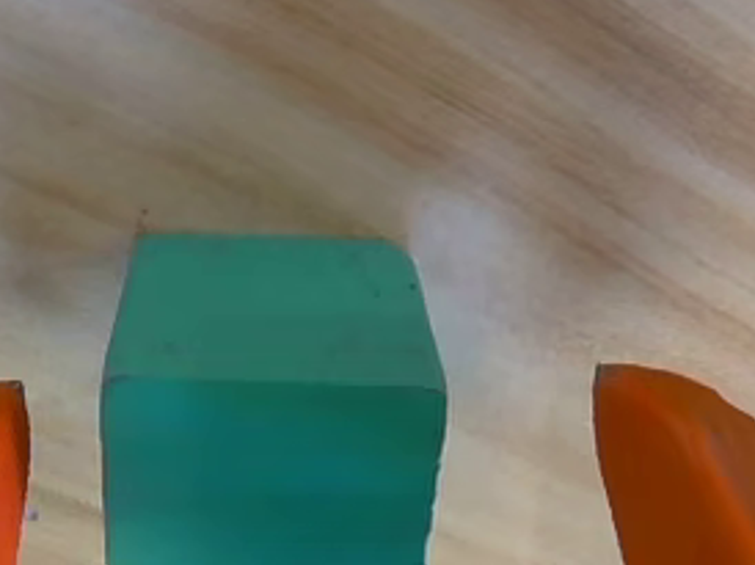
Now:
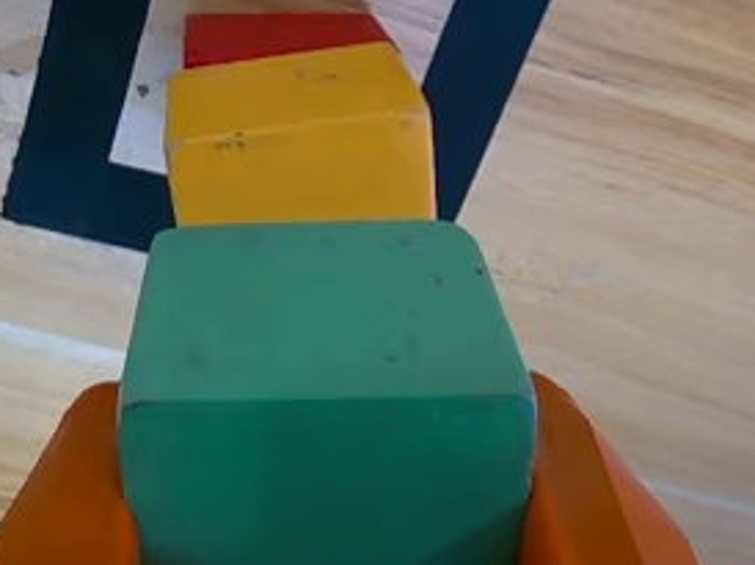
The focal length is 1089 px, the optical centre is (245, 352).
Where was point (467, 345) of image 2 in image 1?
moved
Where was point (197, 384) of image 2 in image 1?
moved
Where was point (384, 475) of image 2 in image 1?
moved
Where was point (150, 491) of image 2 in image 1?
moved
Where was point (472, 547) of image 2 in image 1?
moved
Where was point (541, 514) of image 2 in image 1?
on the gripper
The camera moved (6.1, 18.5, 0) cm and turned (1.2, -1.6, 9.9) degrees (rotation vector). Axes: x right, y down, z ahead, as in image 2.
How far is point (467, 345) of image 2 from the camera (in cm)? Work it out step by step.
Same point in image 1: it moved, so can't triangulate
Depth by eye ≈ 11.5 cm
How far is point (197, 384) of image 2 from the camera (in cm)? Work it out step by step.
Same point in image 1: it moved, so can't triangulate
Depth by eye ≈ 11.2 cm
